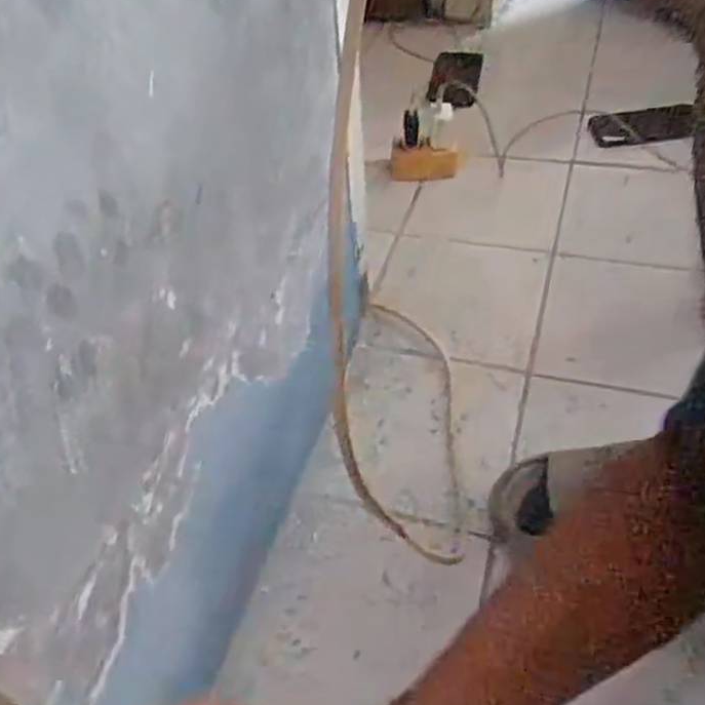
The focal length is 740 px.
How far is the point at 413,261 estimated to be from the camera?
0.956 m

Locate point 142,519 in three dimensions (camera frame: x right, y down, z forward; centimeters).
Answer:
(-12.4, 9.8, 43.9)

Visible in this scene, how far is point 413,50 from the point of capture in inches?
53.33

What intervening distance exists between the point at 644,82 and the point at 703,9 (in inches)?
5.21

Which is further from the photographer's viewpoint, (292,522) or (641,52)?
(641,52)

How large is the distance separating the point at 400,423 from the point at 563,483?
7.12 inches

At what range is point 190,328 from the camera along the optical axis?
0.452 metres

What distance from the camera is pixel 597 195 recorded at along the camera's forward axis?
103.5 cm

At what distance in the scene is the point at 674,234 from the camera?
3.134 ft

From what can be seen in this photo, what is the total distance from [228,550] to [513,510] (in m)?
0.264

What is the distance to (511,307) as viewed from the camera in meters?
0.895

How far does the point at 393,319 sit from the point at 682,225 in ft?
1.325

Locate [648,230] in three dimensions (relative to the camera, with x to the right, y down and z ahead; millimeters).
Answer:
(384, -160, 972)

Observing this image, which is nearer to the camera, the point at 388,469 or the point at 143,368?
the point at 143,368

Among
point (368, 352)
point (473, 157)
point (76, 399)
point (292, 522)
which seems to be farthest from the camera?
point (473, 157)

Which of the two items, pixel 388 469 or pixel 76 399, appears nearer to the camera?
pixel 76 399

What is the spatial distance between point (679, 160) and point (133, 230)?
913mm

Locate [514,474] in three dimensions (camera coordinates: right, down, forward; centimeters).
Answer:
(14.9, 11.2, 69.9)

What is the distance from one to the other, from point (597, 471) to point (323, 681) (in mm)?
295

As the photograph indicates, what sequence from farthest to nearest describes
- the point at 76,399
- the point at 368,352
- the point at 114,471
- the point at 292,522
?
the point at 368,352 → the point at 292,522 → the point at 114,471 → the point at 76,399

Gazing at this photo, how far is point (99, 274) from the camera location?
1.142 ft

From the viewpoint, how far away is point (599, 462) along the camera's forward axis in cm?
67.5

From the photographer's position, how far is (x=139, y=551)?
0.442m
